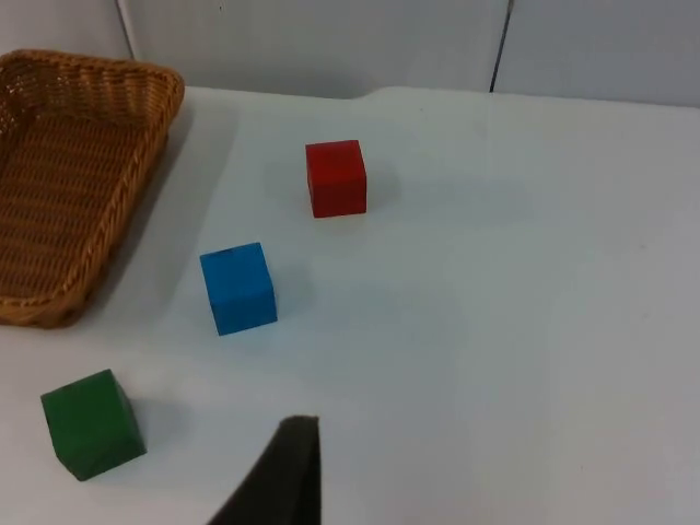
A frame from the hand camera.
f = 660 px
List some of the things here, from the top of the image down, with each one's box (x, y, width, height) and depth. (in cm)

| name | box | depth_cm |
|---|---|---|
| brown wicker basket | [0, 50, 184, 278] | 66.2 |
| red cube | [306, 140, 60, 78] | 58.7 |
| blue cube | [200, 243, 78, 93] | 51.7 |
| green cube | [42, 370, 105, 111] | 44.9 |

